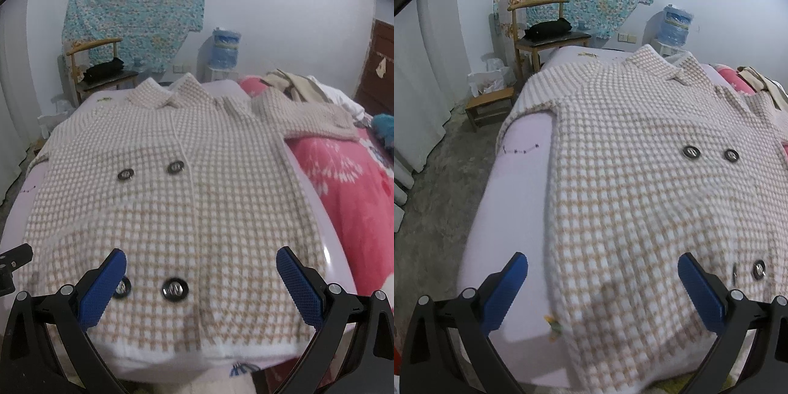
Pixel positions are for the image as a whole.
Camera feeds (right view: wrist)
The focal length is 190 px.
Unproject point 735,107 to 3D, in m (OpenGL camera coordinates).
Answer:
(0.331, 0.216, -0.299)

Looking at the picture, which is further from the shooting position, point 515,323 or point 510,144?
point 510,144

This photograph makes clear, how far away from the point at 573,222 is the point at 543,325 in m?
0.108

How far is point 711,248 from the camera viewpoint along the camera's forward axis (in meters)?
0.147

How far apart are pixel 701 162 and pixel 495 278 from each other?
25.0cm

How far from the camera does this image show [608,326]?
13.0 centimetres

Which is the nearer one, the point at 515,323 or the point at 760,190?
the point at 515,323

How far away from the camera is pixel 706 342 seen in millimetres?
108

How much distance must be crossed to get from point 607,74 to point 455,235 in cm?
77.2

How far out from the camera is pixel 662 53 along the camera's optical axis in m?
1.129

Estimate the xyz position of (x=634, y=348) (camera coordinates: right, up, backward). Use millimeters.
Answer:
(35, -129, -118)

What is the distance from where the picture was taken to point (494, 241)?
0.175 m

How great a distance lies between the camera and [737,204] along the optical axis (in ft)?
0.589

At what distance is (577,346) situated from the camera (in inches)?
4.77

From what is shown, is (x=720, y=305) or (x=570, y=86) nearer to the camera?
(x=720, y=305)

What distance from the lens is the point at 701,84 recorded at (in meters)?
0.336
